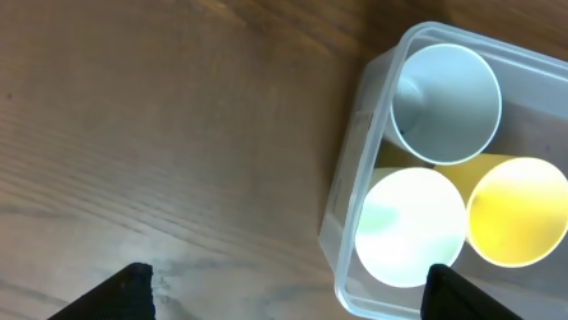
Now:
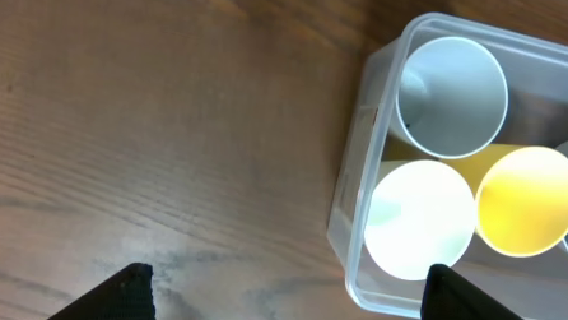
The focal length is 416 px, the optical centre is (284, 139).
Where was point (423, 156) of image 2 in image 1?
[416, 162]
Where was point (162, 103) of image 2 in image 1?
[161, 111]
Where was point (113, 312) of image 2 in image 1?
on the gripper
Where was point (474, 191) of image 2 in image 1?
[465, 200]
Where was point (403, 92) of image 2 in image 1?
[398, 99]
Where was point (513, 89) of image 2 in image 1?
[507, 101]
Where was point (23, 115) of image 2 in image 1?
[22, 122]
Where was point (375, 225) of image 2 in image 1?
[366, 231]
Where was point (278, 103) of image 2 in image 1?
[276, 110]
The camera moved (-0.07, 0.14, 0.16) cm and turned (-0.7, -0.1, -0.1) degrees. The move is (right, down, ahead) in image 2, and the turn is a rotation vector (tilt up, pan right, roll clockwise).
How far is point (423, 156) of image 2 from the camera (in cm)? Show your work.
Match in image 1: (416, 162)
Lens distortion: small
Corrected for the turn = (416, 162) rotated by (0.7, 0.1, 0.1) degrees = (417, 157)
Parallax in x = 417 − 423 = -6 px, too small to triangulate
Estimated depth ≈ 29.6 cm
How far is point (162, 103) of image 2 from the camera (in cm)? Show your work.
Match in image 1: (161, 111)
Lens distortion: small
Corrected for the turn = (161, 111) rotated by (0.7, 0.1, 0.1) degrees = (162, 106)
Parallax in y = 106 − 103 = 3 px, too small to triangulate
Estimated depth ≈ 32.1 cm
